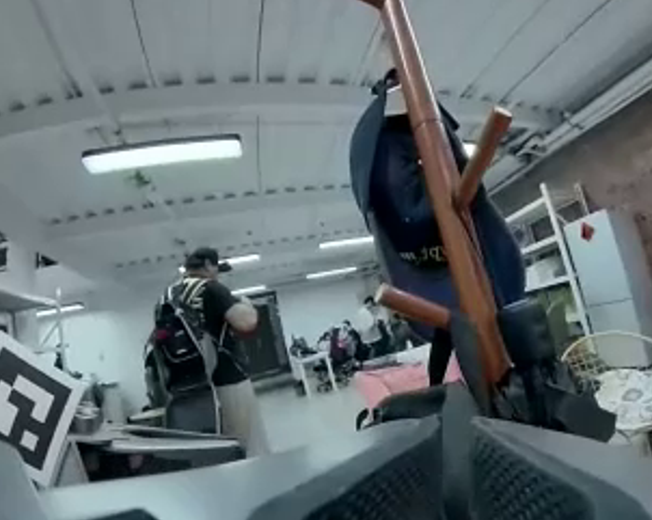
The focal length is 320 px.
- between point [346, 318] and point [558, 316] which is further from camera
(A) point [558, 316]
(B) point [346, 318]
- (B)
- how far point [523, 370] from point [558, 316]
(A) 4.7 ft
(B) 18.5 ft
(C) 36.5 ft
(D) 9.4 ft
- (D)
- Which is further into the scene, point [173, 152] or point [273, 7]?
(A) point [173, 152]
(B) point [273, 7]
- (A)
